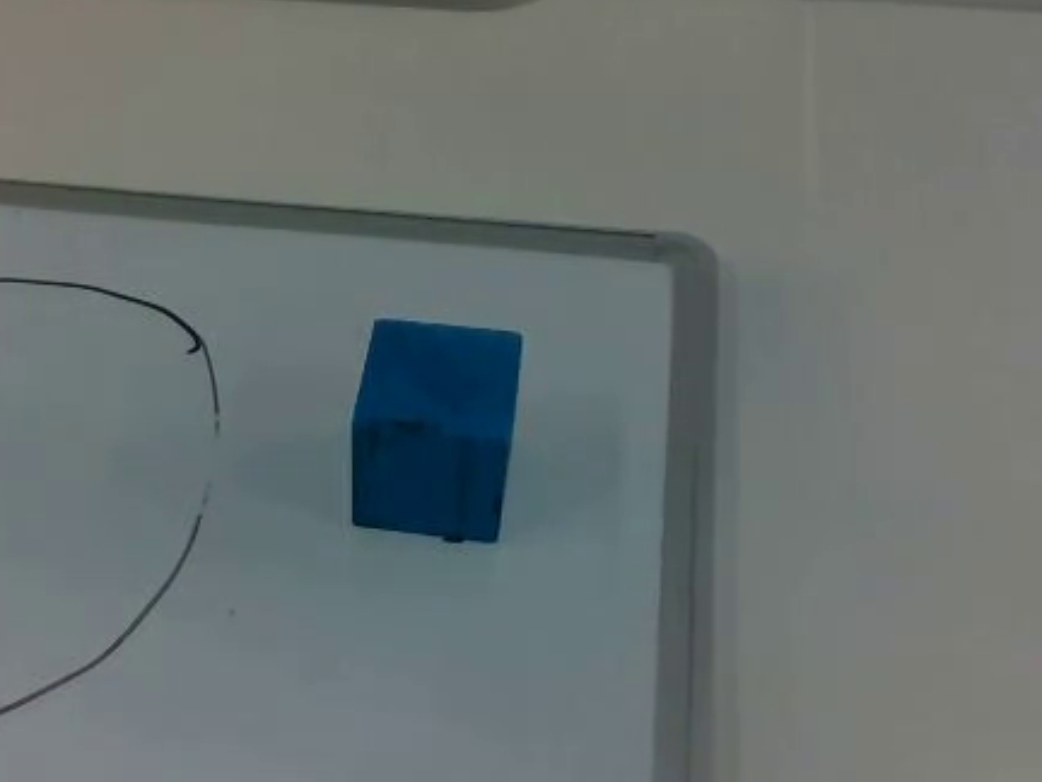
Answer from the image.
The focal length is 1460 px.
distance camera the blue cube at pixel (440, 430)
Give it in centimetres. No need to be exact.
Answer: Its depth is about 45 cm.
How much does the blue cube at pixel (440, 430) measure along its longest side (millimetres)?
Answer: 69 mm.
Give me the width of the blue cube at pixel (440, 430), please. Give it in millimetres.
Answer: Close to 49 mm.
